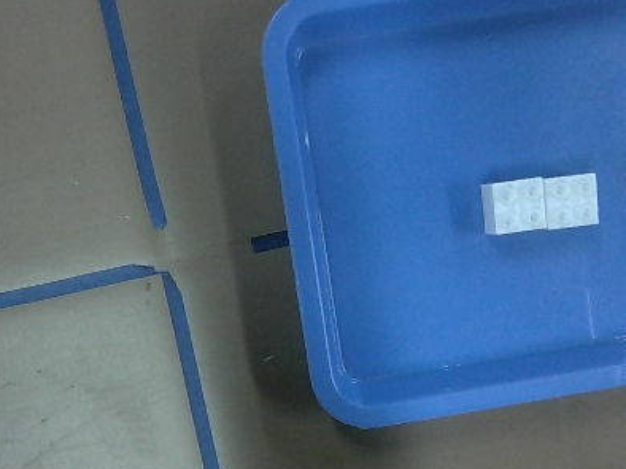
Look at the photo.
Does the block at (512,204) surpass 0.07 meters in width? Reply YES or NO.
NO.
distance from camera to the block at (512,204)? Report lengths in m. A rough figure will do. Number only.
0.46
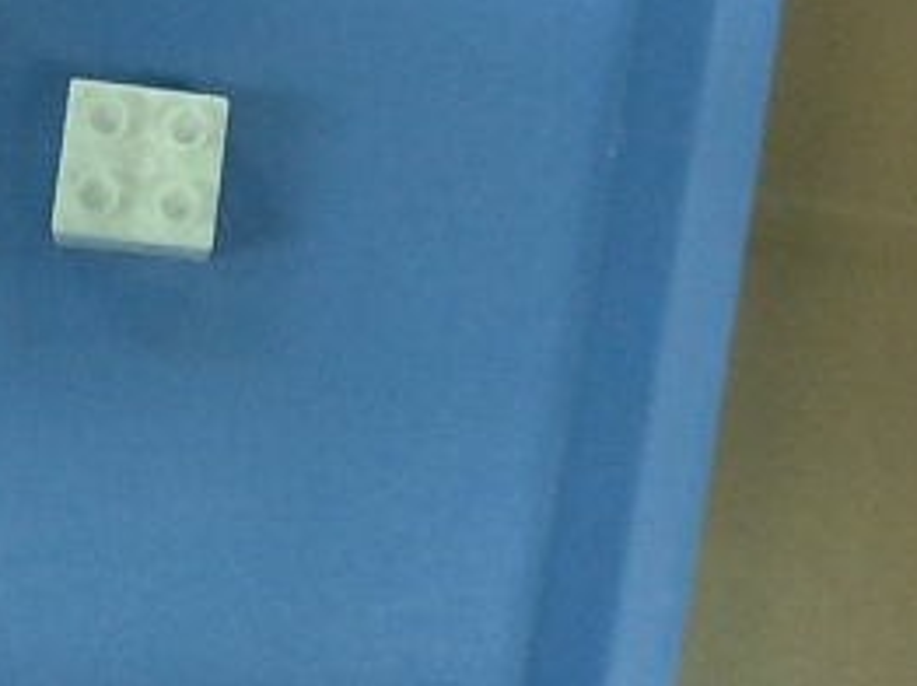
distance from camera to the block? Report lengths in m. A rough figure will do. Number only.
0.34
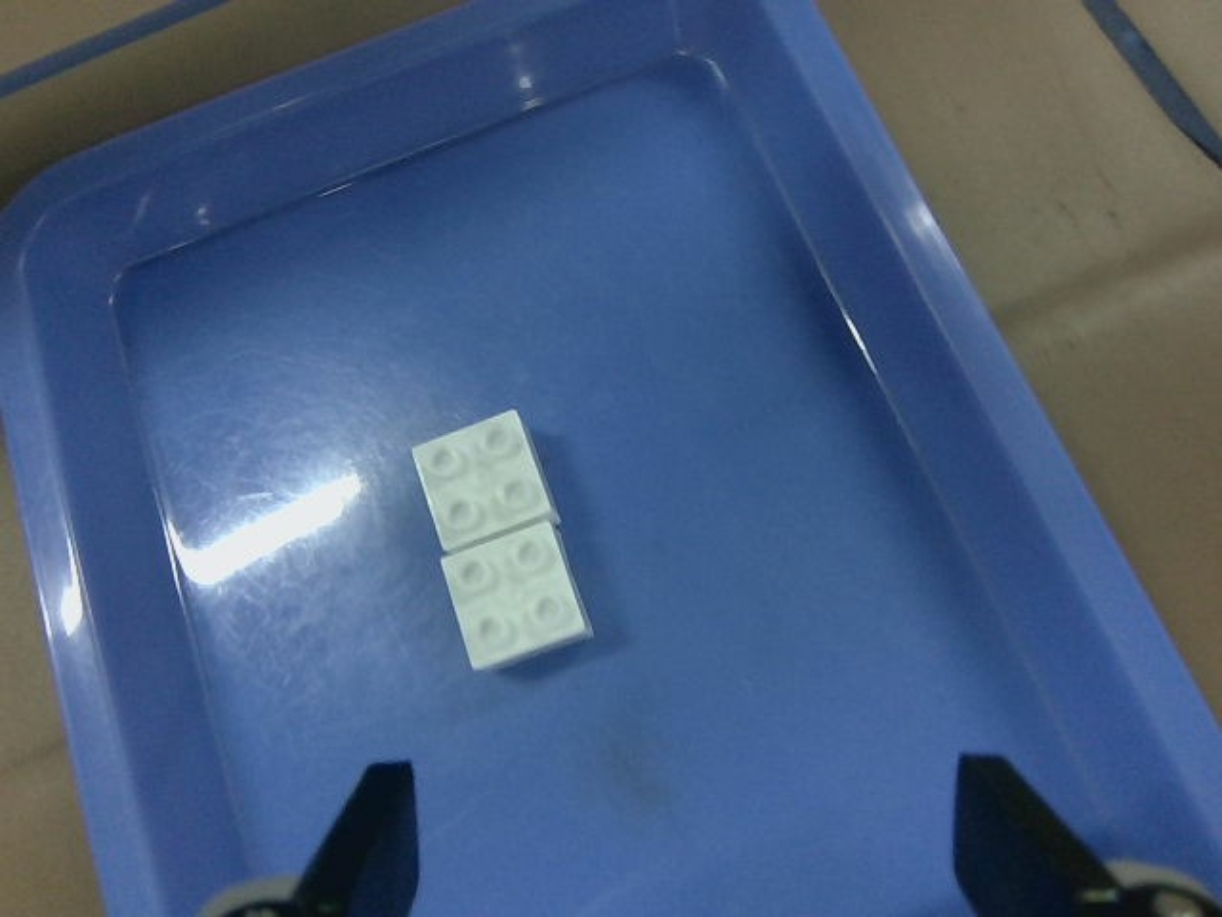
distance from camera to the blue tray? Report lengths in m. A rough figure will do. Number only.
0.29
